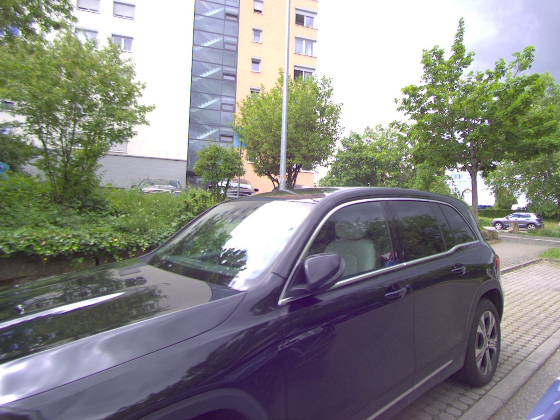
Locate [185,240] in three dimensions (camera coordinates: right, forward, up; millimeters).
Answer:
(-746, 2785, -234)

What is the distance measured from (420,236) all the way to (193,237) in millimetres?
2033

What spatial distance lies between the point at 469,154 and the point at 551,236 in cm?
541

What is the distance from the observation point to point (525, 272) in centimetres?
808

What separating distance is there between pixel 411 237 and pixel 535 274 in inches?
253

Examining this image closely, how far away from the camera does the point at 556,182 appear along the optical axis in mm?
43441

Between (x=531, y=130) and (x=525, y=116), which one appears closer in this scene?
(x=531, y=130)

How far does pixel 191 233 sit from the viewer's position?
269 cm

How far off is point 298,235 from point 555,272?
7.96 m

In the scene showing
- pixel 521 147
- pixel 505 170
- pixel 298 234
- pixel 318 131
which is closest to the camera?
pixel 298 234

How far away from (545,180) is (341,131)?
50.3 m

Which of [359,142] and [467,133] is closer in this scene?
[467,133]

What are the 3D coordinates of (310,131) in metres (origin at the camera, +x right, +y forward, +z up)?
(0.82, 9.28, 2.04)

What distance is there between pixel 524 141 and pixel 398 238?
15.7 metres

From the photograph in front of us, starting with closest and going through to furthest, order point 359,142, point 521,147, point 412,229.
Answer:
point 412,229 < point 521,147 < point 359,142

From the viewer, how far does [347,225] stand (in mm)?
2561

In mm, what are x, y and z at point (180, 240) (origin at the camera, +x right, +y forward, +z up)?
(-757, 2689, -222)

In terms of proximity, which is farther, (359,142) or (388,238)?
(359,142)

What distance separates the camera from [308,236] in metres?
3.15

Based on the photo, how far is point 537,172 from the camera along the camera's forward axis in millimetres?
41139

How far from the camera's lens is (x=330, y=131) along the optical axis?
9913 mm

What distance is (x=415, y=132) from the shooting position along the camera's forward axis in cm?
1584

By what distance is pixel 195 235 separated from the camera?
275 cm
